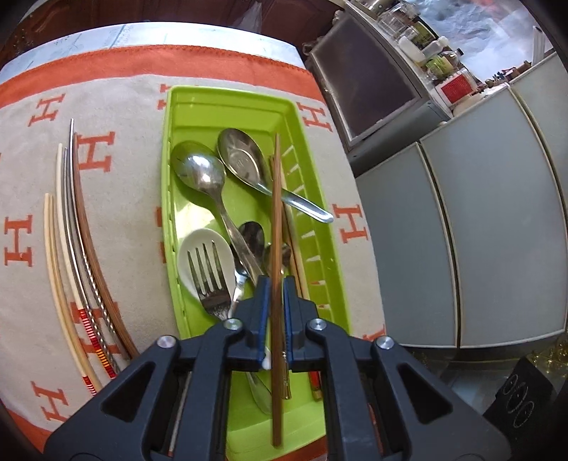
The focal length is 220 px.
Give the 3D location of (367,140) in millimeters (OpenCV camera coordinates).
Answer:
(277, -255, 600)

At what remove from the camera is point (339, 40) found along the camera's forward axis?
0.625m

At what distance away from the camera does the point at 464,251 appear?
36.5cm

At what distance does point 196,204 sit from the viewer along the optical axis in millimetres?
166

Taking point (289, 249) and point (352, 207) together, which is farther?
point (352, 207)

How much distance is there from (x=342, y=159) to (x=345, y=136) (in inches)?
18.29

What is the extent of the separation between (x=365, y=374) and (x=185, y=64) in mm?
329

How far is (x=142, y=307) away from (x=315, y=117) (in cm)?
28.7

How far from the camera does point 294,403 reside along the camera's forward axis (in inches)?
5.87

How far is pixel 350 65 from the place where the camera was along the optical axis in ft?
1.995

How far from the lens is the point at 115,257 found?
5.08 inches

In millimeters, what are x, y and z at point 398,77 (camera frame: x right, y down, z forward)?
(350, -422, 458)

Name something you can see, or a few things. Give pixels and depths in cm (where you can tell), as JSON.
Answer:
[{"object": "green tray", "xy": [227, 103], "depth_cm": 17.2}, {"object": "fork", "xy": [214, 300], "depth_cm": 13.7}, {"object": "brown wooden chopstick", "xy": [276, 213]}, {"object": "beige cloth", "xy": [43, 177]}]

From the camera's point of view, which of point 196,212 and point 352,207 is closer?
point 196,212

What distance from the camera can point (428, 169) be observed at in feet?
1.461

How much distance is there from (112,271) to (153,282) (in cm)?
3.4

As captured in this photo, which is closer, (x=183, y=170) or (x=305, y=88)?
(x=183, y=170)

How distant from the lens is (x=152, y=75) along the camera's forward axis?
17.9 cm
